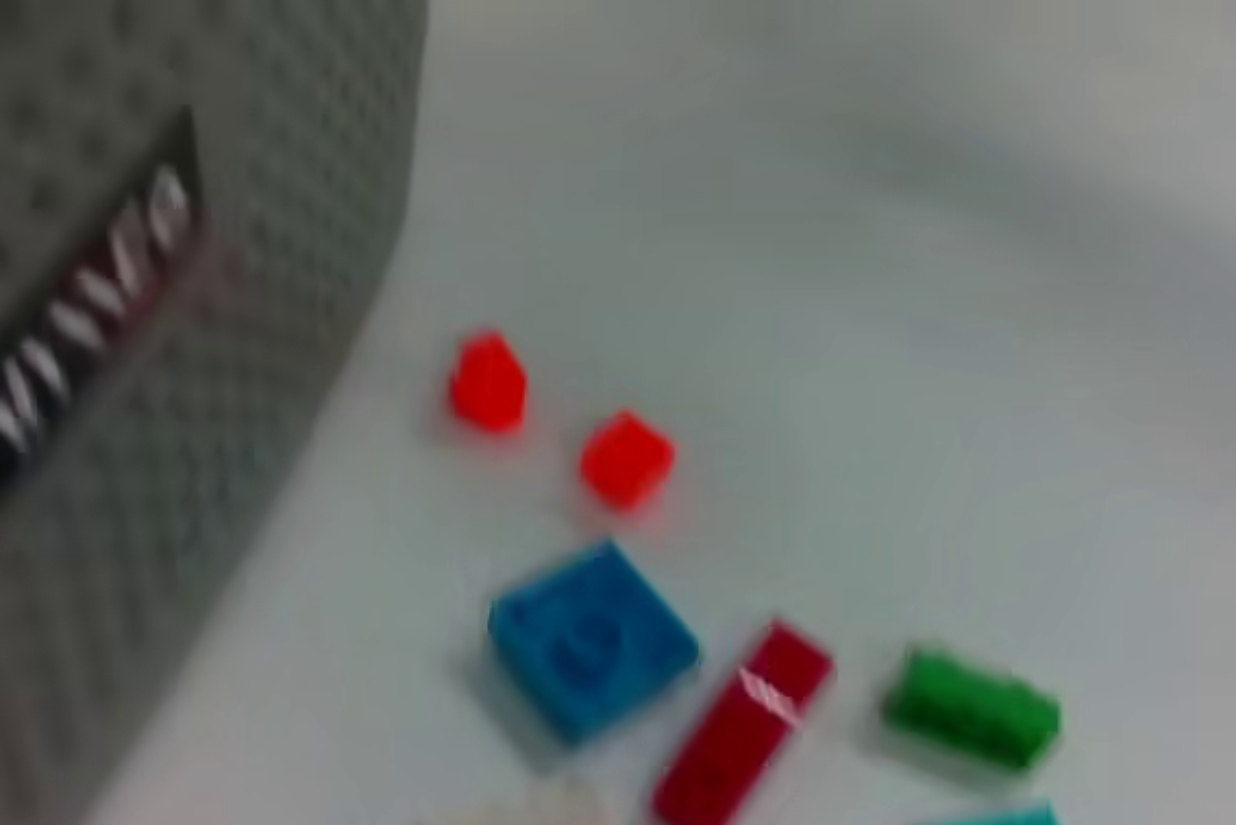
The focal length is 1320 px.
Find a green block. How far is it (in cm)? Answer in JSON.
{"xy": [993, 717], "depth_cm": 26.5}
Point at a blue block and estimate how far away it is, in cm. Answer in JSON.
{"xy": [586, 636], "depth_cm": 26.6}
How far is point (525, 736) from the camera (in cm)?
25.8
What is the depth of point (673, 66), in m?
0.41
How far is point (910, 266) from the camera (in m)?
0.37
